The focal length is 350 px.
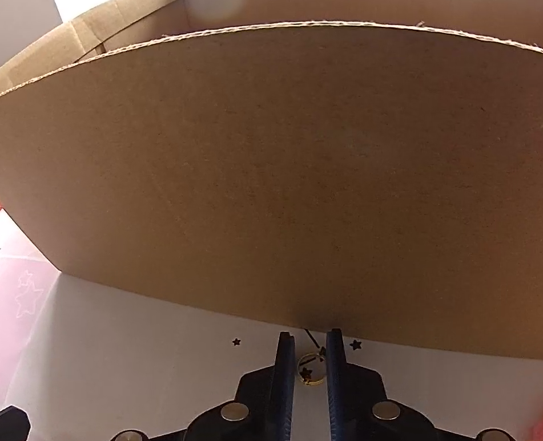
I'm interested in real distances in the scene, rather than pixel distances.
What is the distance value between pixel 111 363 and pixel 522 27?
1.060 ft

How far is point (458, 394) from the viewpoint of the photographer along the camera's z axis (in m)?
0.106

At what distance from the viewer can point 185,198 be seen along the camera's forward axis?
3.70 inches

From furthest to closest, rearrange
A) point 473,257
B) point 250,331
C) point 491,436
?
1. point 250,331
2. point 473,257
3. point 491,436

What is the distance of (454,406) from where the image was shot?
10.4 centimetres

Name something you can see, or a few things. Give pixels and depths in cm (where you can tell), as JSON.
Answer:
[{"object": "small gold ring", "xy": [312, 368]}, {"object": "big cardboard box", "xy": [363, 180], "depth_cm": 7.0}]

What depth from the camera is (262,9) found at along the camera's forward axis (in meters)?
0.234

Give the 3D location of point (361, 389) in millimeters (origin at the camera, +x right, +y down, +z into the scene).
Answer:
(23, 45, 84)

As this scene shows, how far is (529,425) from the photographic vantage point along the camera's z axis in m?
0.088

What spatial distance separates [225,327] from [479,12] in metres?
0.252

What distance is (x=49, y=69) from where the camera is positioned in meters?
0.162

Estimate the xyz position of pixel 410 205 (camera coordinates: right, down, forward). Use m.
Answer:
(0.029, -0.004, 0.070)

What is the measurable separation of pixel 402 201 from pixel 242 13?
0.785 ft

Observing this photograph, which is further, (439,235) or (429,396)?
(429,396)

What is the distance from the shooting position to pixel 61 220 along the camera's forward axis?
0.436 feet

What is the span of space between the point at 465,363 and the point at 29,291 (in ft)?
0.818

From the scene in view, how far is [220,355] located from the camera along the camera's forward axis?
13.9cm
